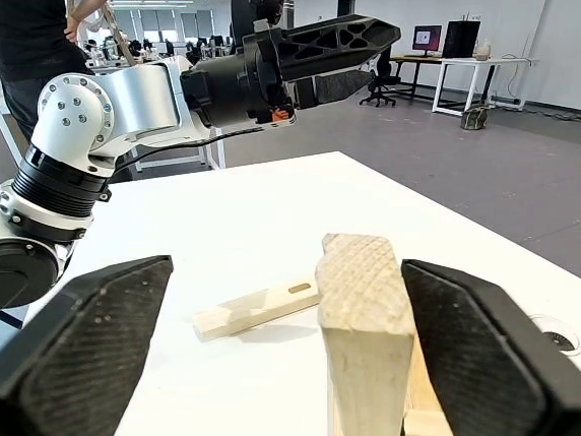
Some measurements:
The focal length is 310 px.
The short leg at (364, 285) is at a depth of 8.5 centimeters.
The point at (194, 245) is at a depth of 49.3 centimeters.
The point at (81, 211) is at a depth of 25.9 centimeters.
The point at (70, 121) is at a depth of 22.7 centimeters.
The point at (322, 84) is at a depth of 24.3 centimeters.
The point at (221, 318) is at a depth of 33.7 centimeters.
